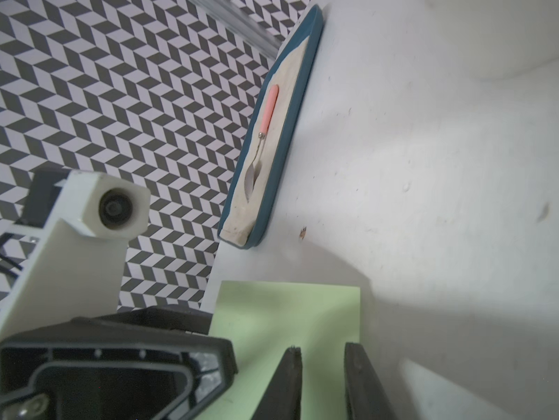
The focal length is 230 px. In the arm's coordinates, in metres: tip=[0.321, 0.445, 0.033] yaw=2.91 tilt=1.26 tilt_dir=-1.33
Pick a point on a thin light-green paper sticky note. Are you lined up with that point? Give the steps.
Thin light-green paper sticky note: at (282, 308)
Where the gripper would land if lowered straight down: (353, 354)
Gap right in the image ≈ -0.022 m
Gap up in the image ≈ 0.018 m
Image right, in the arm's axes = (cos(yaw), sin(yaw)) = (cos(2.91), sin(2.91)) = (-0.973, 0.230)
Image up, in the arm's axes = (-sin(yaw), cos(yaw)) = (-0.230, -0.973)
Move = gap right × image right + gap up × image up = -0.022 × (-0.973, 0.230) + 0.018 × (-0.230, -0.973) = (0.017, -0.023) m
Target = tip + move = (0.321, 0.445) + (0.017, -0.023) = (0.338, 0.422) m
Distance to move = √(0.017² + (-0.023)²) = 0.029 m
Lined up (within 0.02 m)? 0.029 ≥ 0.02, so no
